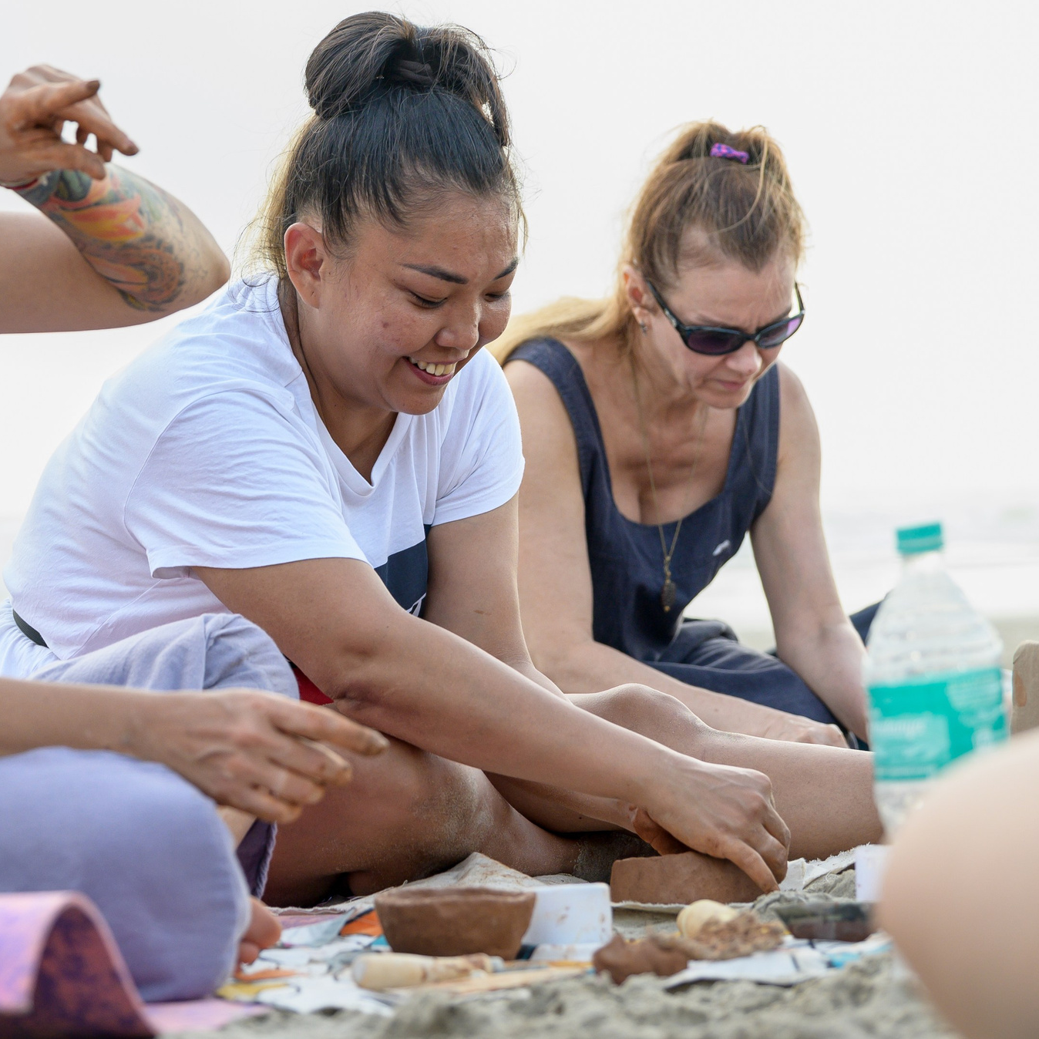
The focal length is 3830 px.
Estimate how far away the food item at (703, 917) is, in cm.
262.0
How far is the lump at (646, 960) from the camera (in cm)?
243.0
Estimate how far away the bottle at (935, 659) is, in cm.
235.6
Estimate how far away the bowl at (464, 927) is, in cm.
260.0
